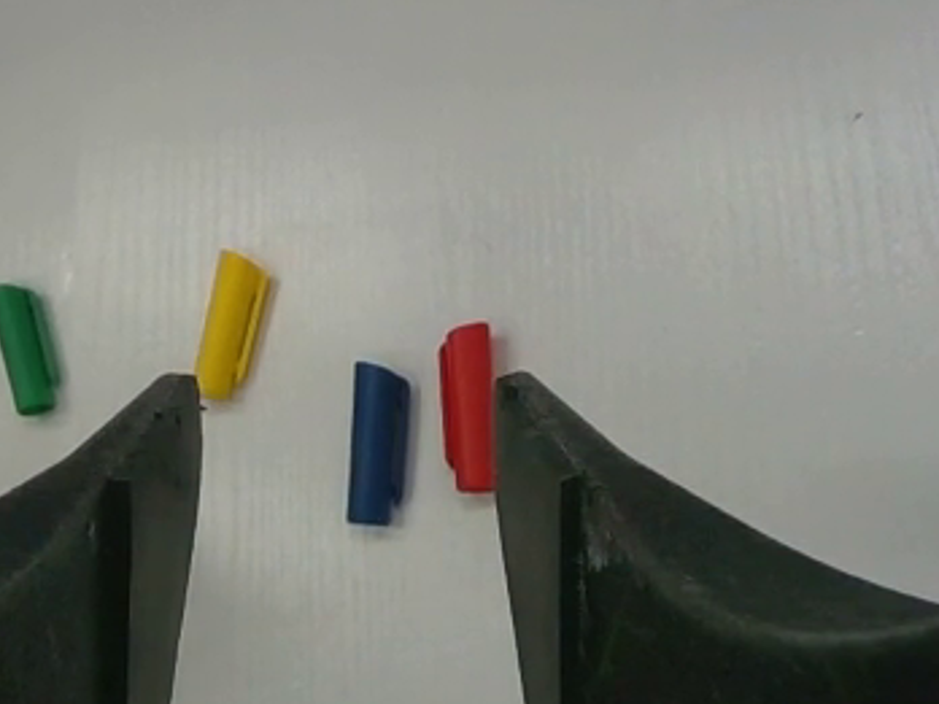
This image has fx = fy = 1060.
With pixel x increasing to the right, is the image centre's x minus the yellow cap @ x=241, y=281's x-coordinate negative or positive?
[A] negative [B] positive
[B] positive
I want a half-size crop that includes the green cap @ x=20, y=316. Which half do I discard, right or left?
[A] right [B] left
[A] right
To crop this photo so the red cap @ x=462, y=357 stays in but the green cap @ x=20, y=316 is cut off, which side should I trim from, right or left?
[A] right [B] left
[B] left
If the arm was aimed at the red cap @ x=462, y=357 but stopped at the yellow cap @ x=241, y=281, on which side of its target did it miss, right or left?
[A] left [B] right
[A] left
